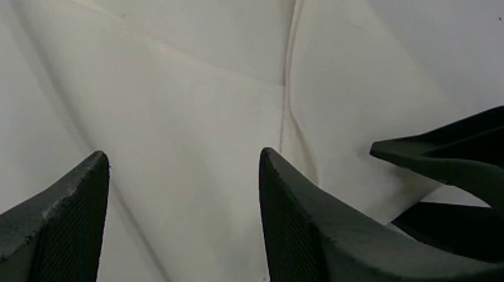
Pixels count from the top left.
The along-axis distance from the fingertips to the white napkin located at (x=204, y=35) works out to 17 centimetres.
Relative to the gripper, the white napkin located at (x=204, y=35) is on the right.
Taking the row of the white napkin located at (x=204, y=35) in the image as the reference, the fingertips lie below it.
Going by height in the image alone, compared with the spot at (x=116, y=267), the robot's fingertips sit higher.
